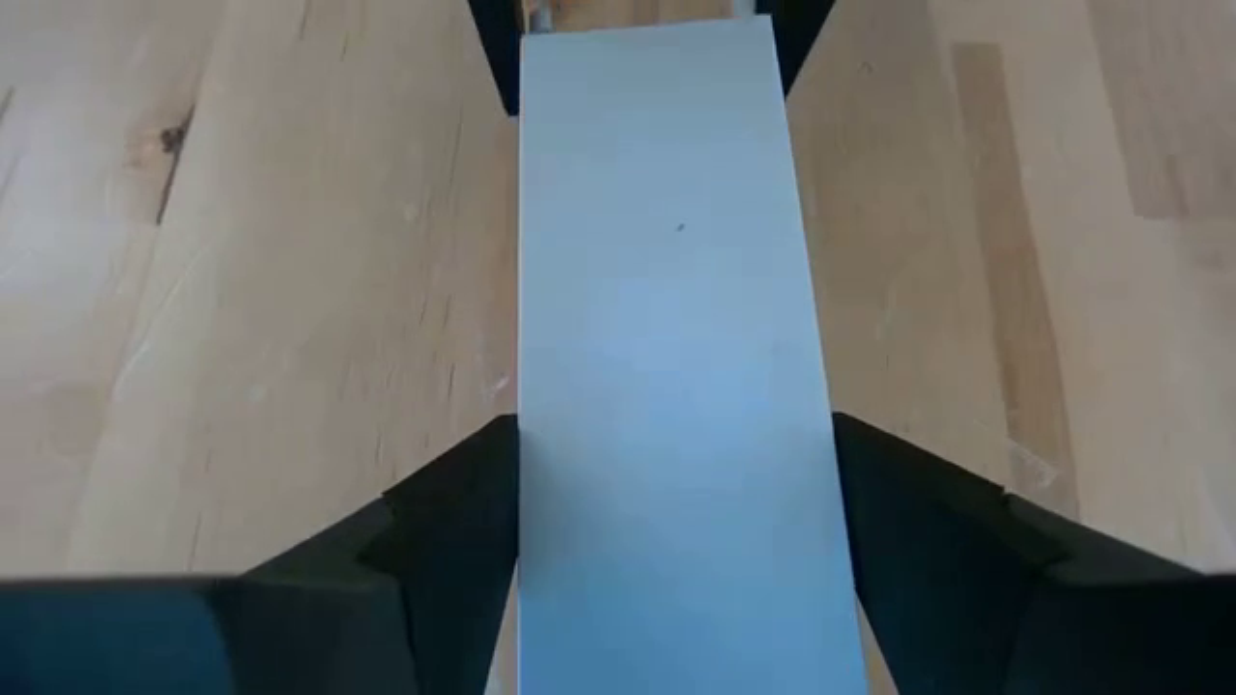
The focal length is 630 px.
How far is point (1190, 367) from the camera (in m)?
0.157
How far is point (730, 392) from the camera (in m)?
0.100
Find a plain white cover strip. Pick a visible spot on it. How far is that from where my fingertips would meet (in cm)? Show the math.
Where the fingertips would meet: pixel (677, 456), depth ≈ 10.9 cm
Plain white cover strip: pixel (688, 585), depth ≈ 9.1 cm
Forward = object depth − fingertip depth = 9.1 − 10.9 = -1.8 cm
Right of the fingertips ≈ 0.0 cm
Down from the fingertips ≈ 1.6 cm
Straight-line distance = √(forward² + right² + down²) = √((-1.8)² + 0.0² + 1.6²) = 2.4 cm
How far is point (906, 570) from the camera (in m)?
0.082
